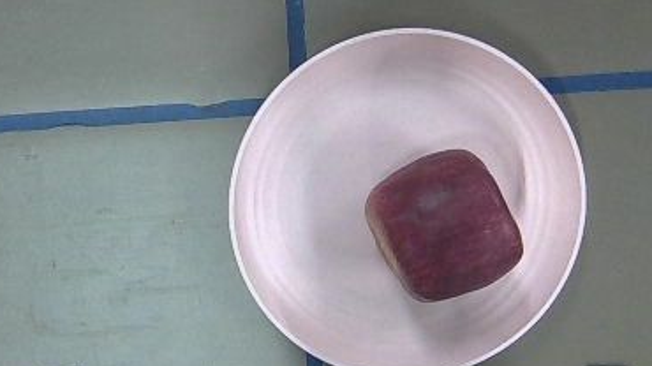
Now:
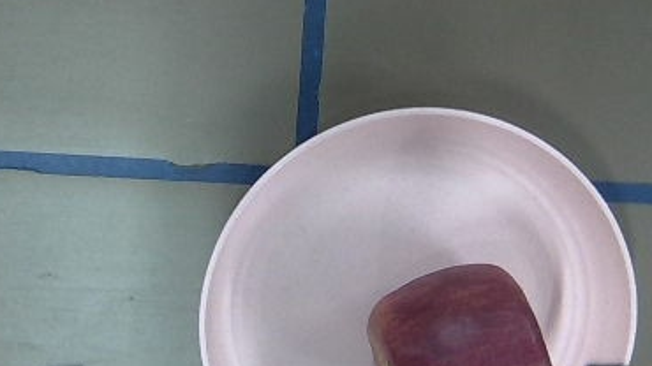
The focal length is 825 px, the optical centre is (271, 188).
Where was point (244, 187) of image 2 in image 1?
[252, 116]
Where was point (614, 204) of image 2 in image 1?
[558, 95]
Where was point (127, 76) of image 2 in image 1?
[149, 39]
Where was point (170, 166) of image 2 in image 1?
[191, 108]
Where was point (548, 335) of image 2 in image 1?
[519, 209]
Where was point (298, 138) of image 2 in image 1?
[292, 69]
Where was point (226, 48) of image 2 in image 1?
[225, 6]
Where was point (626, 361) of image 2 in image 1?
[583, 218]
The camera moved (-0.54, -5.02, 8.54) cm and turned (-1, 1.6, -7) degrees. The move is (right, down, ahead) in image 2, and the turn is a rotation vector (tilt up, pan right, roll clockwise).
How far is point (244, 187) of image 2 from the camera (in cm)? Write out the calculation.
Match in image 1: (252, 116)
Lens distortion: small
With the camera's turn undone = (252, 116) rotated by (1, -1.6, 7) degrees = (239, 98)
Shift in y = 98 - 187 = -89 px
Pixels from centre = 98 - 188 = -90 px
Depth = (focal length · move down - pixels from centre · move ahead) / shift = (825 · (-5.02) - (-90) · 8.54) / (-89) = (-4141.5 - (-768.6)) / (-89) = -3372.9 / (-89) = 37.9 cm
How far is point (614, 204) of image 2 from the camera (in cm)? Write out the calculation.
Match in image 1: (558, 95)
Lens distortion: small
With the camera's turn undone = (558, 95) rotated by (1, -1.6, 7) degrees = (543, 115)
Shift in y = 115 - 204 = -89 px
Pixels from centre = 115 - 188 = -73 px
Depth = (focal length · move down - pixels from centre · move ahead) / shift = (825 · (-5.02) - (-73) · 8.54) / (-89) = (-4141.5 - (-623.42)) / (-89) = -3518.08 / (-89) = 39.5 cm
